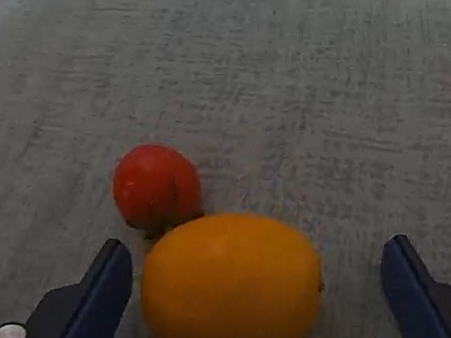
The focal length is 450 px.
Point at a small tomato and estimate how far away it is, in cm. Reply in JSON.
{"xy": [157, 181], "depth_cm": 12.5}
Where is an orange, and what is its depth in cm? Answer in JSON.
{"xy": [230, 283], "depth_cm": 9.5}
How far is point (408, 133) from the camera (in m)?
0.144
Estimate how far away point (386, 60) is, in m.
0.164
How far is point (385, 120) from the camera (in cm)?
14.8
